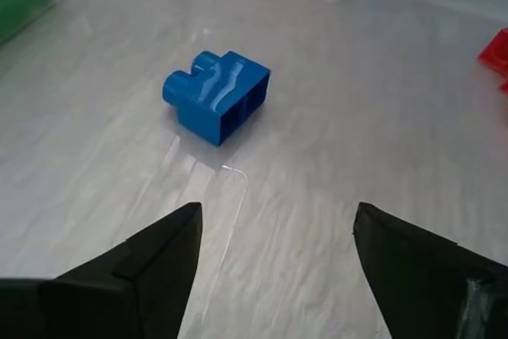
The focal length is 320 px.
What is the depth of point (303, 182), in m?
0.216
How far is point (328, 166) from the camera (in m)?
0.227
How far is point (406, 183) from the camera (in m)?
0.224
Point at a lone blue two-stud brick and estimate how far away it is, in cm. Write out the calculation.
Position in the image: (217, 92)
Opposite edges: (181, 124), (246, 59)
Span in the image = sqrt((246 - 181)^2 + (124 - 59)^2) = 92 px
Physical span: about 6.8 cm
Distance from the camera = focal length * physical span / span in the image = 320 * 6.8 / 92 = 23.7 cm
